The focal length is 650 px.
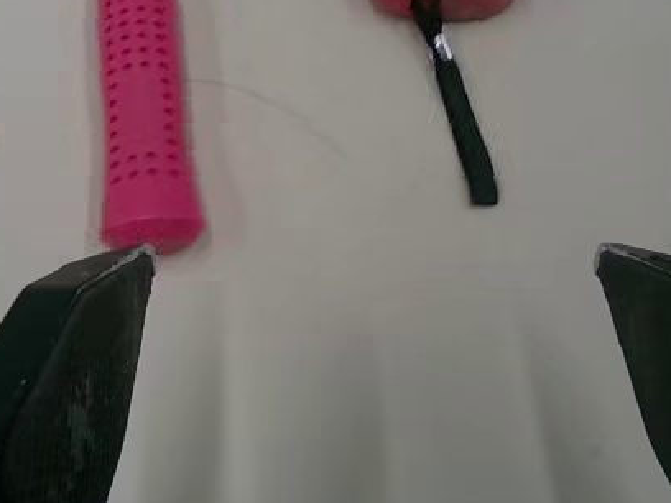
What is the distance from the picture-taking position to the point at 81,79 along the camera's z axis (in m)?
0.182

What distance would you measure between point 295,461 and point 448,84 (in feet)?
0.372

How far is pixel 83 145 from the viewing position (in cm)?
17.5

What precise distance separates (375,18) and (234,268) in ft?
0.310

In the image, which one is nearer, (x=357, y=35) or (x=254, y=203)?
(x=254, y=203)

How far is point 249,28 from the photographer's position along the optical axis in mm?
191

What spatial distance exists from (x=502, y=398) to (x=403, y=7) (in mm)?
118

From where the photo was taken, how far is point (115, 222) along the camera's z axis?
0.152 meters

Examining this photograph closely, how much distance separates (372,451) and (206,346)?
45 millimetres

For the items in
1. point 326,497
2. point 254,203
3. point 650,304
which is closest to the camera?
point 650,304

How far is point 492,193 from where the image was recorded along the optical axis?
177mm

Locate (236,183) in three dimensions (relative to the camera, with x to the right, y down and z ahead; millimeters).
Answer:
(-26, -18, 171)

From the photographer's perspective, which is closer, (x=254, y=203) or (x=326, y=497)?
(x=326, y=497)

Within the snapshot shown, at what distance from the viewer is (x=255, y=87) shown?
0.183 metres

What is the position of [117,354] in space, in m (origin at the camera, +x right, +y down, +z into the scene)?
(-0.028, 0.013, 0.084)

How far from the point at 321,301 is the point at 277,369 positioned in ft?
0.065

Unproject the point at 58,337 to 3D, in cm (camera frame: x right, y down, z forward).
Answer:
(-2.8, 0.9, 6.6)

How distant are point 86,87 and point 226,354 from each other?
89mm

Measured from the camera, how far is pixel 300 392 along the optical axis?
0.497 ft

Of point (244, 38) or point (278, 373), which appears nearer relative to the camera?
point (278, 373)

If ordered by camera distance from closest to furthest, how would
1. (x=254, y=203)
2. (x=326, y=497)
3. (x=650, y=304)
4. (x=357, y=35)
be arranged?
(x=650, y=304)
(x=326, y=497)
(x=254, y=203)
(x=357, y=35)

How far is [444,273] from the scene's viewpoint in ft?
0.550

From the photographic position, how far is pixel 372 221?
6.74 inches
